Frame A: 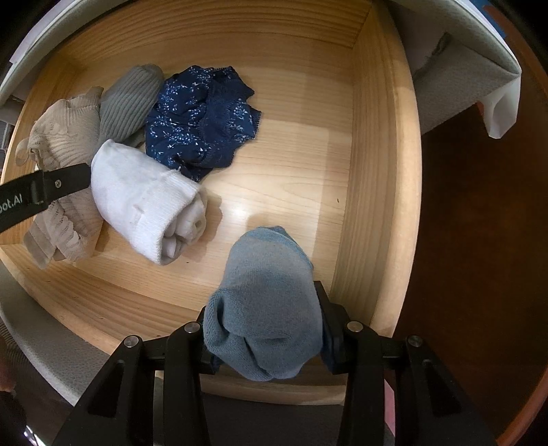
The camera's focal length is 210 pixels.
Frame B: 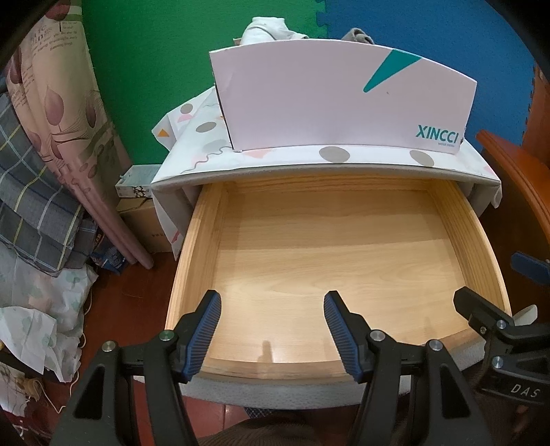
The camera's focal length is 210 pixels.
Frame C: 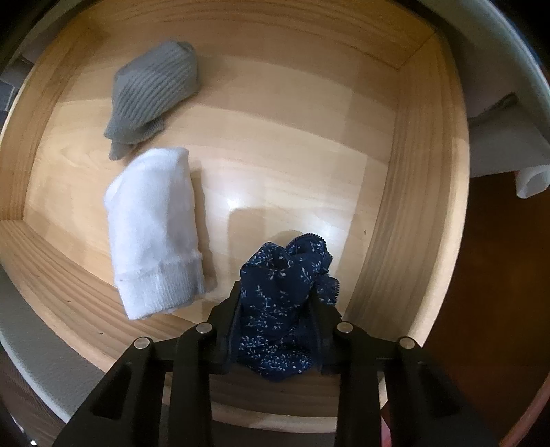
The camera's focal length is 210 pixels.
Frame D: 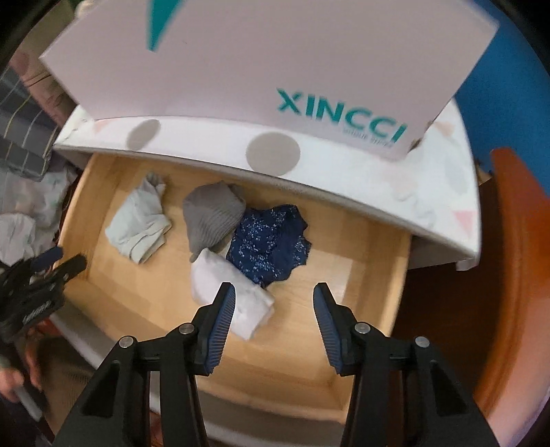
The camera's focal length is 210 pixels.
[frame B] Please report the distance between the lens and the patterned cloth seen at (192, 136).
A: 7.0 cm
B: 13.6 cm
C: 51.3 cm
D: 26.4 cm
D
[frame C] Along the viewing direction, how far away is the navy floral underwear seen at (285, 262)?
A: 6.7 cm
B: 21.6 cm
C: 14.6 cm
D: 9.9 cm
D
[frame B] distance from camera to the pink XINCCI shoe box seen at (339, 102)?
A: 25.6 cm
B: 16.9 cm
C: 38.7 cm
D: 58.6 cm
B
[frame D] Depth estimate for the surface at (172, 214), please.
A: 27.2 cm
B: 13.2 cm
A
